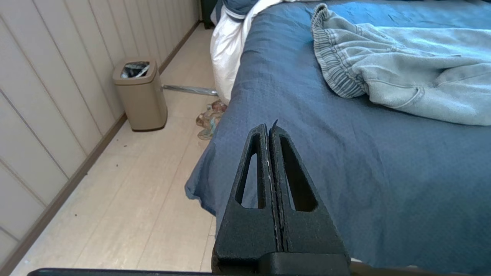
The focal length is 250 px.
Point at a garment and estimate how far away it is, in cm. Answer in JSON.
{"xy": [418, 67], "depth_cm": 46.8}
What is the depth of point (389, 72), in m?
0.446
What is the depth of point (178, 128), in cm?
137.1
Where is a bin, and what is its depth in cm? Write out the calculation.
Location: (139, 87)
Edges: (131, 58), (148, 131)
Size in pixels = √((148 - 131)² + (131 - 58)²) = 75 px
Actual size ≈ 38.2 cm
Distance from the camera = focal length × actual size / size in pixels = 250 × 38.2 / 75 = 127.3 cm
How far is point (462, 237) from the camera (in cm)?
42.0
